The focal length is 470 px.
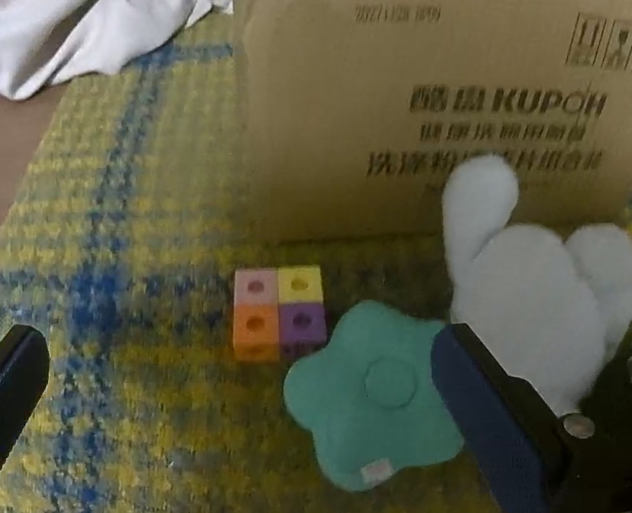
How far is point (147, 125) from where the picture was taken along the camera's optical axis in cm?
32.0

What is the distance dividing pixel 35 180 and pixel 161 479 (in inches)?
8.85

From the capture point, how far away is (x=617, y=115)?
0.632ft

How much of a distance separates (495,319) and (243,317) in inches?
4.12

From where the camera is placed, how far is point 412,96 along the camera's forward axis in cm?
18.2

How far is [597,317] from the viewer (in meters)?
0.165

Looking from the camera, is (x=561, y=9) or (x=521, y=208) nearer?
(x=561, y=9)

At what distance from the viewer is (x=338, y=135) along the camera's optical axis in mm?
195

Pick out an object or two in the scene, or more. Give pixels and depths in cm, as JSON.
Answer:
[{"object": "yellow-blue checked mat", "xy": [153, 479], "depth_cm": 17.1}, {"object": "white plush toy", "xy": [534, 288], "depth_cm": 16.7}, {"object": "four-colour cube block", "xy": [278, 314], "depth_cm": 20.4}, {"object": "teal flower plush", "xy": [366, 395], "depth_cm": 17.7}, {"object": "cardboard box", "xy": [458, 74], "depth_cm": 17.4}]

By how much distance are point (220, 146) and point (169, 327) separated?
13.8cm

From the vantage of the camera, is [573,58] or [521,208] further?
[521,208]

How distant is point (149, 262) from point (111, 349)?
5.5cm

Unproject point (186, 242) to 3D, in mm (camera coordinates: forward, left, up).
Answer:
(251, 70, 7)

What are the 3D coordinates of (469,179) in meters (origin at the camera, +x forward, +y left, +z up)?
(0.199, -0.068, 0.032)

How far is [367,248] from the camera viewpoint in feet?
0.824

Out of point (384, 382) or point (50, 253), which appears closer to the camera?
point (384, 382)

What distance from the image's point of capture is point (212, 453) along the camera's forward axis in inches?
7.12

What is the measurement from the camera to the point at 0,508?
15.1cm
